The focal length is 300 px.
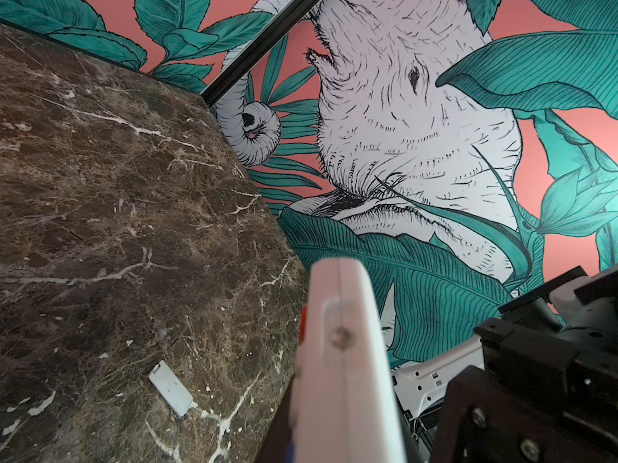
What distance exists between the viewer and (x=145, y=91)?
0.632 metres

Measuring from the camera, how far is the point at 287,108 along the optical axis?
2.709ft

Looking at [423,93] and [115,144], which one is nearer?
[115,144]

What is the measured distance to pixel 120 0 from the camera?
54.4cm

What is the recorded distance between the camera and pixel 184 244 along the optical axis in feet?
1.656

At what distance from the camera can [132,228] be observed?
445 millimetres

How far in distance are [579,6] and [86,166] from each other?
0.940 m

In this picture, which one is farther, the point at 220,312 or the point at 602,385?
the point at 220,312

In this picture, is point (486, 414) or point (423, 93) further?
point (423, 93)

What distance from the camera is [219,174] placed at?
693 mm

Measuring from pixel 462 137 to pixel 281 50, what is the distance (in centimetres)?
52.2

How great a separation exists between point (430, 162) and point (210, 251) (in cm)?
53.5

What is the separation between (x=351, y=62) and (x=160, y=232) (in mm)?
589

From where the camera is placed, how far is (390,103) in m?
0.728

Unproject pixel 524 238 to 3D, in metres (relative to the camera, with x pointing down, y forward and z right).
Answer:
(0.015, 0.669, 0.507)

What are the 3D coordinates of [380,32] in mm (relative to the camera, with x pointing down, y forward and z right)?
(-462, 712, 179)

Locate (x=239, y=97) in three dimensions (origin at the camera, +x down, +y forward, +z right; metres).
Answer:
(-0.362, 0.871, -0.197)

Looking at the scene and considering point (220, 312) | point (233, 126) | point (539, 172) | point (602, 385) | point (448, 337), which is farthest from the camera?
point (233, 126)

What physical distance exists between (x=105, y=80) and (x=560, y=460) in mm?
712

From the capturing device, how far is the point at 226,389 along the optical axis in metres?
0.434

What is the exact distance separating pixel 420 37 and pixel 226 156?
0.544 m

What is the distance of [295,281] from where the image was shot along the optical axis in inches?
28.38

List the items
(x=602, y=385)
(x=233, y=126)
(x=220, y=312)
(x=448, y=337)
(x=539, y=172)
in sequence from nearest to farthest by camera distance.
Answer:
(x=602, y=385), (x=220, y=312), (x=539, y=172), (x=448, y=337), (x=233, y=126)
